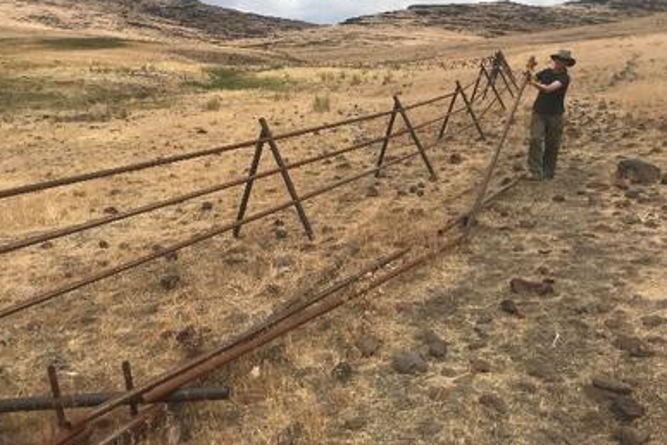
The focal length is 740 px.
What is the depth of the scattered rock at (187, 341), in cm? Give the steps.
Edges: (182, 328), (200, 353)
Real size ≈ 30.4 cm
Apparent size = √((200 - 182)² + (353 - 328)²) = 31 px
Depth = focal length × real size / apparent size = 740 × 30.4 / 31 = 725.7 cm
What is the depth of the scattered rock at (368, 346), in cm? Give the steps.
Edges: (356, 346), (380, 346)
Real size ≈ 22.2 cm
Apparent size = 380 - 356 = 24 px
Depth = focal length × real size / apparent size = 740 × 22.2 / 24 = 684.5 cm
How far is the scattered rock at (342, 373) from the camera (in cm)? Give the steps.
Edges: (331, 372), (354, 372)
Real size ≈ 19.4 cm
Apparent size = 354 - 331 = 23 px
Depth = focal length × real size / apparent size = 740 × 19.4 / 23 = 624.2 cm
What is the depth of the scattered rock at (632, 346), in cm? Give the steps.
Edges: (618, 336), (649, 357)
Real size ≈ 31.9 cm
Apparent size = √((649 - 618)² + (357 - 336)²) = 37 px
Depth = focal length × real size / apparent size = 740 × 31.9 / 37 = 638.0 cm
